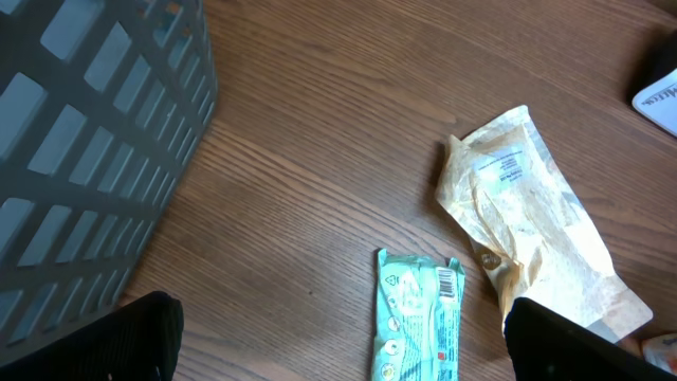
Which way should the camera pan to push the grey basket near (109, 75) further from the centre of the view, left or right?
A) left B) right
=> B)
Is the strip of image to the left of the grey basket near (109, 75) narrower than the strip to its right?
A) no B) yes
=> B)
